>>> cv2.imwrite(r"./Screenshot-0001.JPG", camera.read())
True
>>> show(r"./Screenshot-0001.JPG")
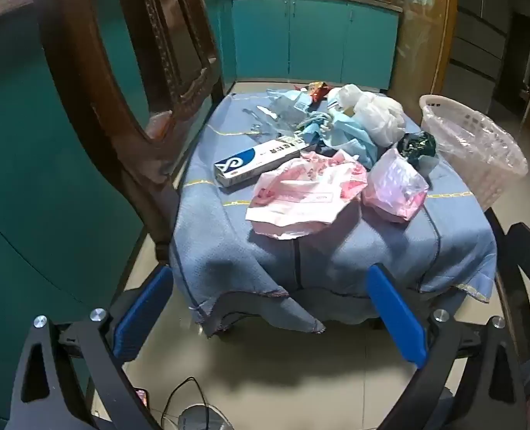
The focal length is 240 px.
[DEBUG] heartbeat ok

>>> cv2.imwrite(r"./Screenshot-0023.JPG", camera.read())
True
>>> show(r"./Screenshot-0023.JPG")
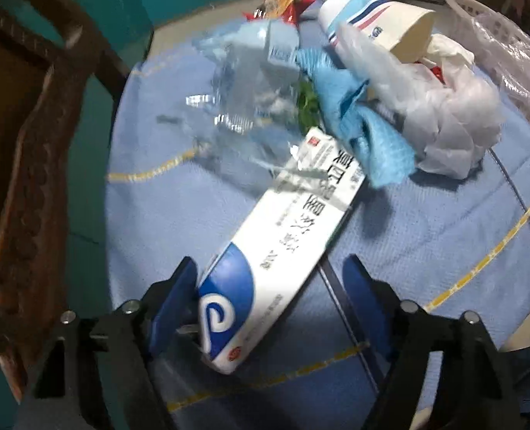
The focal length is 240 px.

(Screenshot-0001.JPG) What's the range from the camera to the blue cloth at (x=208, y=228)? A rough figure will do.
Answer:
The depth of the blue cloth at (x=208, y=228) is 0.22 m.
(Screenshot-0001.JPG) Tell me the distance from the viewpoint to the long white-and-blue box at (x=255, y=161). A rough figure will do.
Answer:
The long white-and-blue box at (x=255, y=161) is at a depth of 0.28 m.
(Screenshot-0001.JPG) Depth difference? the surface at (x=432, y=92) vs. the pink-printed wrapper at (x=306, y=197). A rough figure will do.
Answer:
The camera's distance to the surface at (x=432, y=92) is greater than its distance to the pink-printed wrapper at (x=306, y=197) by 0.80 m.
